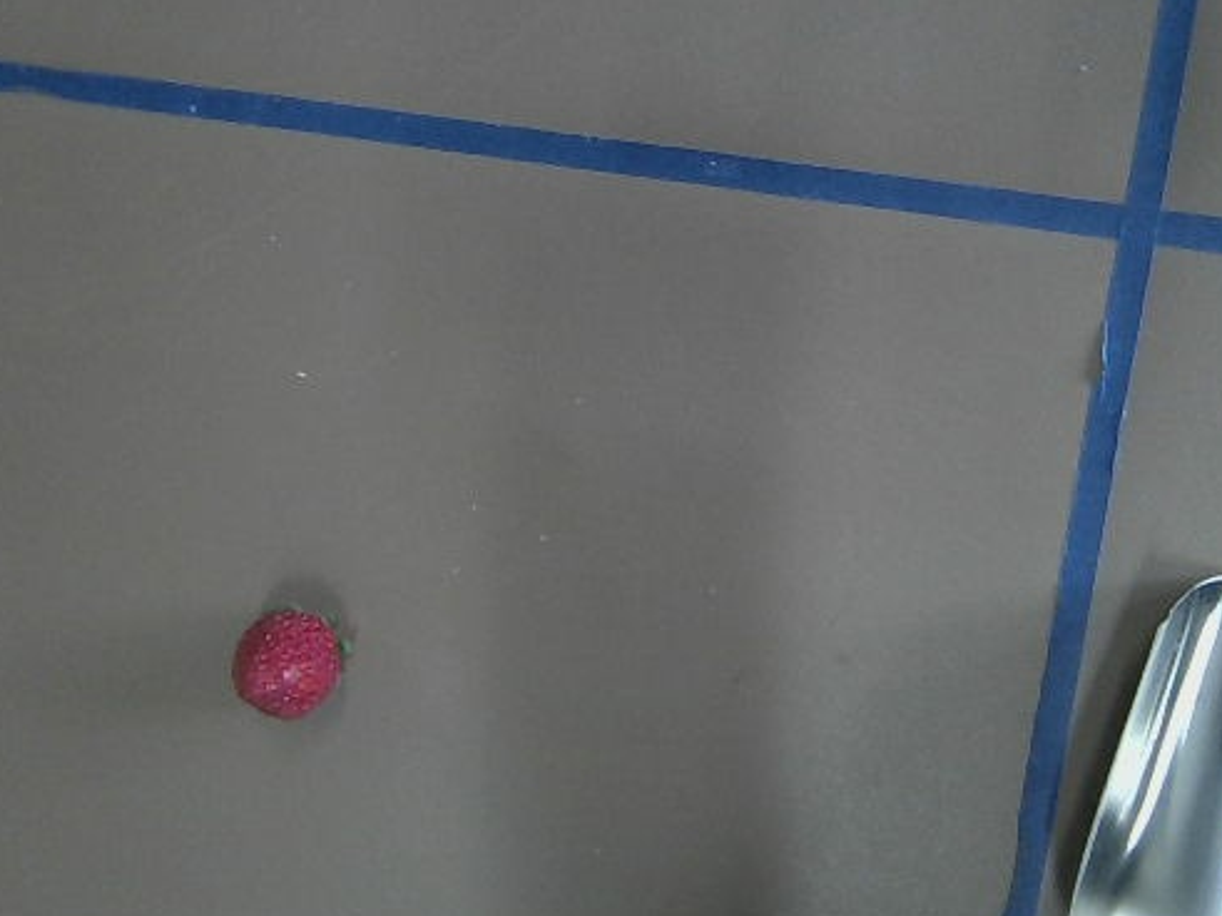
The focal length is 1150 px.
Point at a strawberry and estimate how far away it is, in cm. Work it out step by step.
Location: (292, 650)
Edge pixels: (237, 646), (336, 679)
Span in pixels = sqrt((336 - 237)**2 + (679 - 646)**2) = 104 px
True span ~ 3.1 cm
Depth = focal length * true span / span in pixels = 1150 * 3.1 / 104 = 34.3 cm
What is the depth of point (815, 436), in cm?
33.9
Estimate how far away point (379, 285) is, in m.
0.35
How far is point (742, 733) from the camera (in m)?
0.35
